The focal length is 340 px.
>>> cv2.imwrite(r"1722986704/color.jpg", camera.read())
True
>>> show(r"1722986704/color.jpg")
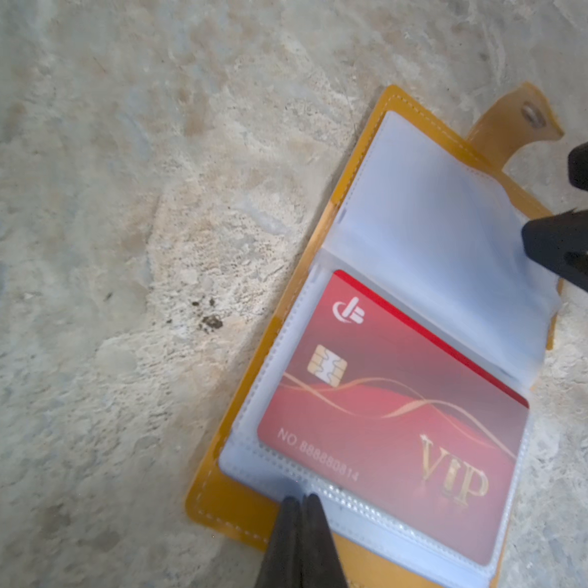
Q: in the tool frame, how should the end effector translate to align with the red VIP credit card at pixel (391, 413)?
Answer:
Correction is 3.0 centimetres to the right and 1.7 centimetres up.
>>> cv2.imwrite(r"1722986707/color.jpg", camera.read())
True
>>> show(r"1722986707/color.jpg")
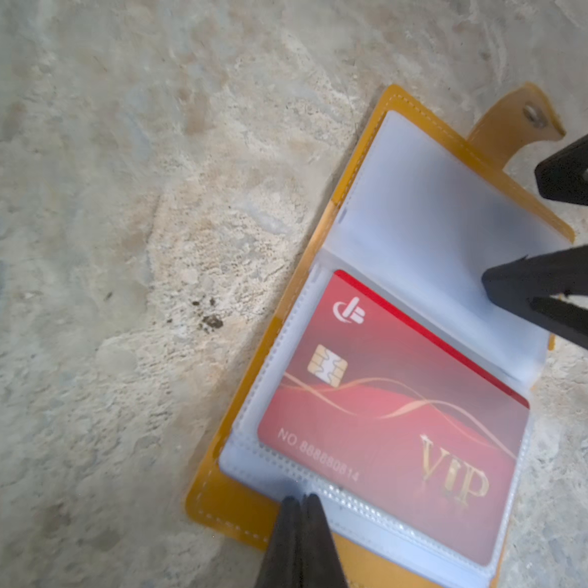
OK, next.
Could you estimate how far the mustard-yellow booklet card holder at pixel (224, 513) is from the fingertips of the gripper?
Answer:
Close to 2.0 centimetres.
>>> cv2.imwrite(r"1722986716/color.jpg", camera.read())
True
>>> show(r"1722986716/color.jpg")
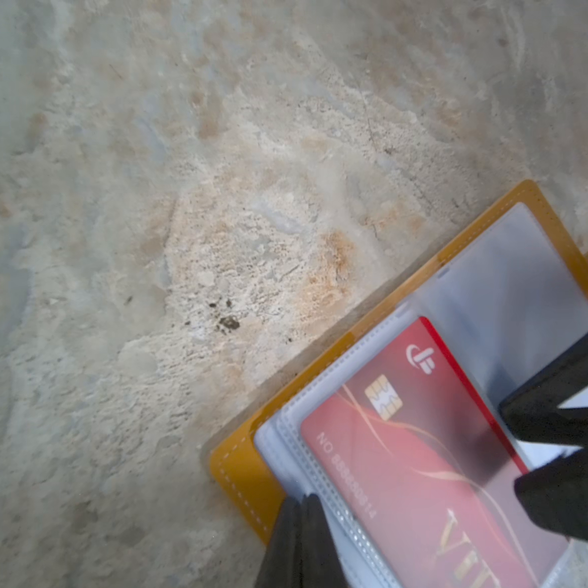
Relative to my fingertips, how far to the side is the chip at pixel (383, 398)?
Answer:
For the chip at pixel (383, 398): 2.7 centimetres to the right.
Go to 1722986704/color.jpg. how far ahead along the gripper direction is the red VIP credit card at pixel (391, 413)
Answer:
Around 2.0 centimetres forward.
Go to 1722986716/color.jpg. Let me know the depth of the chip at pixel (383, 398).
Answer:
Estimated at 10.3 centimetres.
